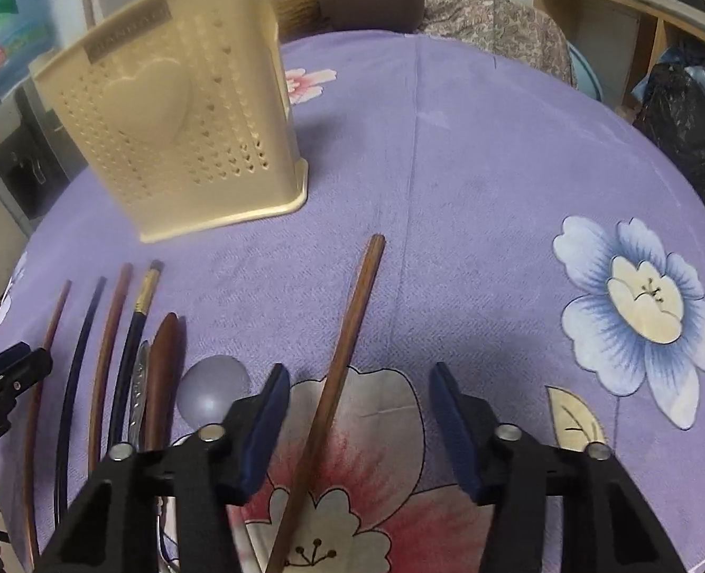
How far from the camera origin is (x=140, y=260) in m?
0.196

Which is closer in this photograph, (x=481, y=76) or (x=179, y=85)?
(x=179, y=85)

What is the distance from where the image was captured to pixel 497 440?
7.2 cm

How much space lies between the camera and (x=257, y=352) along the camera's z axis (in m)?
0.147

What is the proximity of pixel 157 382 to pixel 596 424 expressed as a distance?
0.671 ft

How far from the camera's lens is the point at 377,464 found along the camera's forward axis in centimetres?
11.3

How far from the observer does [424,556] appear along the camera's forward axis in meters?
0.088

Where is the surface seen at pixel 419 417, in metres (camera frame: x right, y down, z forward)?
(0.027, 0.053, 0.122)

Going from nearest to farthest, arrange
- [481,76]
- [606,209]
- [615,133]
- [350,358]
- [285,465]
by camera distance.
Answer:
[285,465]
[350,358]
[606,209]
[615,133]
[481,76]

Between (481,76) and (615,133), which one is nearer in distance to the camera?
(615,133)

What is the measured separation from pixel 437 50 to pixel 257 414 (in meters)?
0.496

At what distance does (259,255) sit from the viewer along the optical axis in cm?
18.3

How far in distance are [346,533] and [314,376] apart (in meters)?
0.069

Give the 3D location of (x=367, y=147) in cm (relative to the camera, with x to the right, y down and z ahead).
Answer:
(1.1, -10.6, 23.4)

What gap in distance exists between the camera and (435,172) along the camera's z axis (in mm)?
208

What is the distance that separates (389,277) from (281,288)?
0.182 ft

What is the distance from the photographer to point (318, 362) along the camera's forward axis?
0.141m
